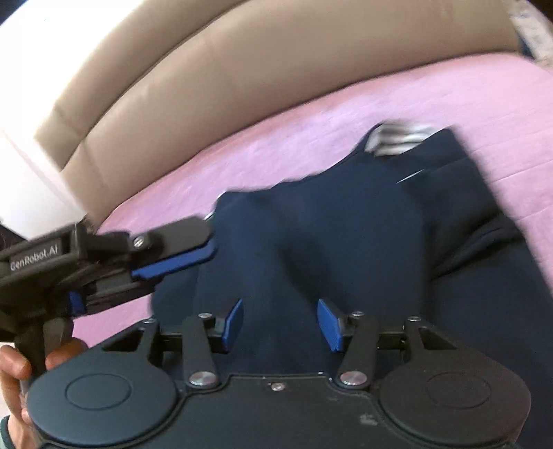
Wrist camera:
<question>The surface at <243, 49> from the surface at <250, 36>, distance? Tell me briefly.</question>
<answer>Around 4.5 cm.</answer>
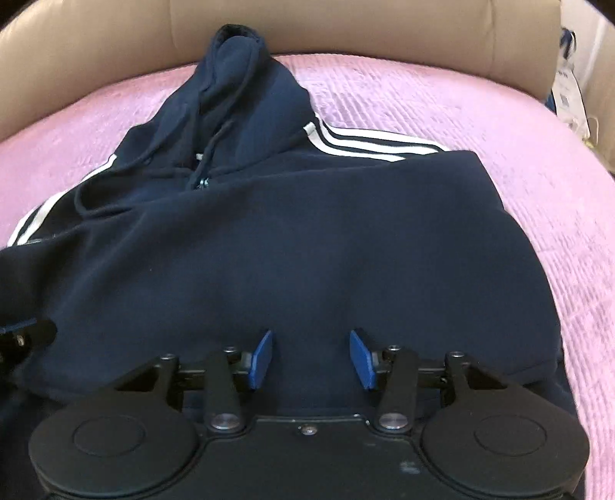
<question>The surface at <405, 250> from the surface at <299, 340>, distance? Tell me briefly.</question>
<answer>Around 7.2 cm.</answer>
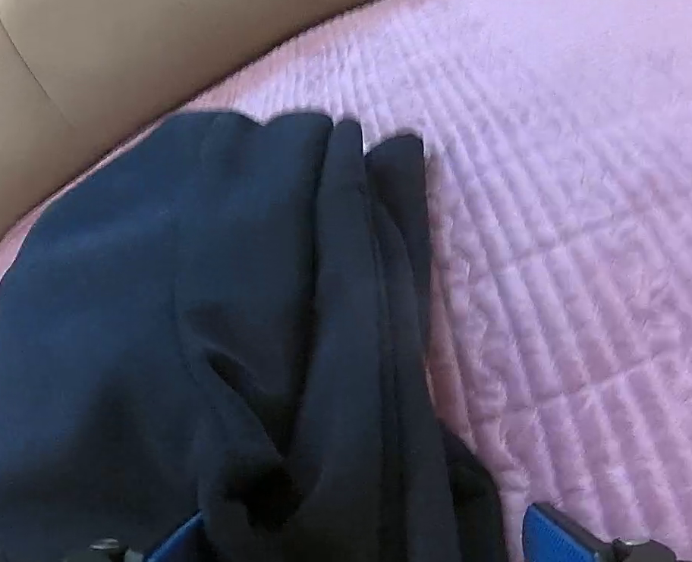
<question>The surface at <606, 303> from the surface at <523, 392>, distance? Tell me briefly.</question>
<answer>Around 4.5 cm.</answer>
